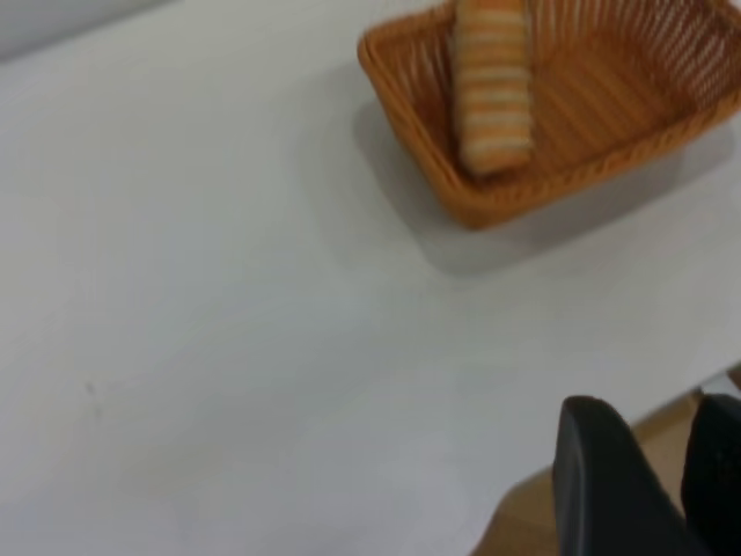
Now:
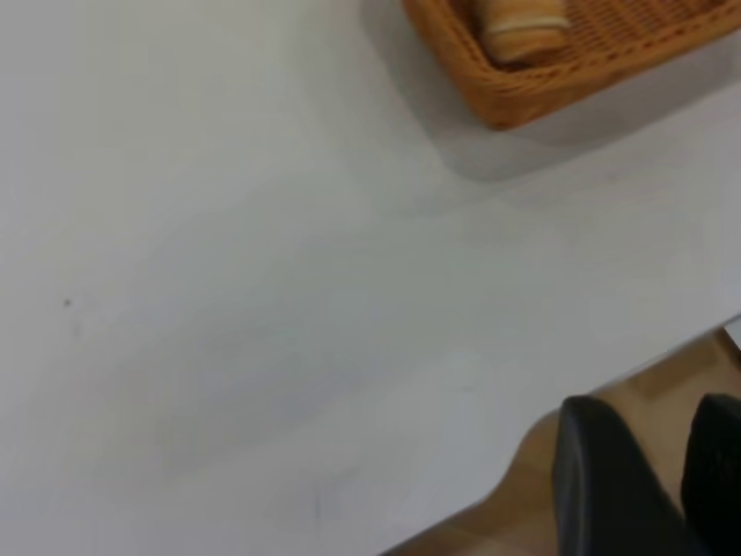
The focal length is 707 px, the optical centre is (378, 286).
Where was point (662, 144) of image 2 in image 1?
[617, 243]
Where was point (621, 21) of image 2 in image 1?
[579, 134]
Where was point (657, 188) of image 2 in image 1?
[612, 283]
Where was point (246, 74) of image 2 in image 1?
[251, 180]
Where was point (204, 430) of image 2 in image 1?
[214, 505]
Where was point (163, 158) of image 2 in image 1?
[178, 255]
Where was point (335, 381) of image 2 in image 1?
[331, 459]
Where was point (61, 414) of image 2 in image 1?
[87, 491]
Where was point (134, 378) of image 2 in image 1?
[152, 457]
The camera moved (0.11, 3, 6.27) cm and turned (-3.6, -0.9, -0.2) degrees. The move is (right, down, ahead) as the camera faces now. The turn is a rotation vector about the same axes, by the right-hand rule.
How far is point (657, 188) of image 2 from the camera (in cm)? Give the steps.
Same point in image 1: (612, 283)
Lens distortion: small
With the camera's turn undone = (612, 283) rotated by (3.6, 0.9, 0.2) degrees = (625, 239)
Shift in y = 239 − 188 = 51 px
Pixels from centre = 239 − 286 = -47 px
Depth = (focal length × move down − pixels from centre × move ahead) ÷ shift = (707 × 3 − (-47) × 6.27) ÷ 51 = (2121 − (-294.69)) ÷ 51 = 2415.69 ÷ 51 = 47.4 cm
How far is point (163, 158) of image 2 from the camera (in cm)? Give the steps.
Same point in image 1: (178, 255)
Lens distortion: small
With the camera's turn undone = (178, 255) rotated by (3.6, 0.9, 0.2) degrees = (189, 210)
Shift in y = 210 − 158 = 52 px
Pixels from centre = 210 − 286 = -76 px
Depth = (focal length × move down − pixels from centre × move ahead) ÷ shift = (707 × 3 − (-76) × 6.27) ÷ 52 = (2121 − (-476.52)) ÷ 52 = 2597.52 ÷ 52 = 50.0 cm
